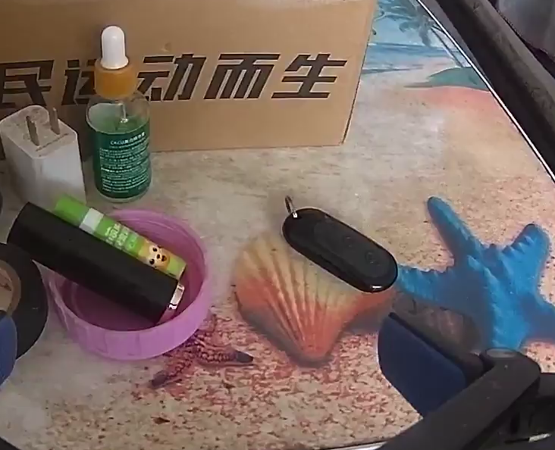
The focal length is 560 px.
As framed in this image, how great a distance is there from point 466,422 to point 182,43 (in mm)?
252

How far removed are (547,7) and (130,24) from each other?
1.398ft

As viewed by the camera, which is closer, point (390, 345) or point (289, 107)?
point (390, 345)

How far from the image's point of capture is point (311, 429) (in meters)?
0.232

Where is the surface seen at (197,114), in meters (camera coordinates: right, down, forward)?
(-0.045, -0.063, 0.319)

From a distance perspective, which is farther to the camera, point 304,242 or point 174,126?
point 174,126

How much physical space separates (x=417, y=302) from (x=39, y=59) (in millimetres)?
233

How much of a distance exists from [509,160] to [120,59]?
0.905 ft

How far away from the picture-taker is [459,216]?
1.098 feet

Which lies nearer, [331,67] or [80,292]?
[80,292]

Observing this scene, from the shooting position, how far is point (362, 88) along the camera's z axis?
418mm

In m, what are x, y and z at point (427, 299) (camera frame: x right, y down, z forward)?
(0.079, 0.039, 0.288)

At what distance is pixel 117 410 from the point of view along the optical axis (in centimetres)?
22.5

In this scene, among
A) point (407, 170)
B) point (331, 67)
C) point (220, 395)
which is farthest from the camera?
point (407, 170)

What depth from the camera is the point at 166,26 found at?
0.271 metres

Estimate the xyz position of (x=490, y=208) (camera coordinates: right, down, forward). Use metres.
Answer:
(0.136, -0.009, 0.345)

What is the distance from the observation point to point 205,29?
0.276 meters

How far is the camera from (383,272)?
28.3 cm

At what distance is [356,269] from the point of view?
0.918 ft

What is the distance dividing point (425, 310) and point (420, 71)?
0.787ft

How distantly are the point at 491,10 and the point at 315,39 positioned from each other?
0.412m

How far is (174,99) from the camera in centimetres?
30.8

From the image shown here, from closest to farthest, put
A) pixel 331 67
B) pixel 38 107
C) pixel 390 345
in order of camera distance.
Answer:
pixel 390 345
pixel 38 107
pixel 331 67
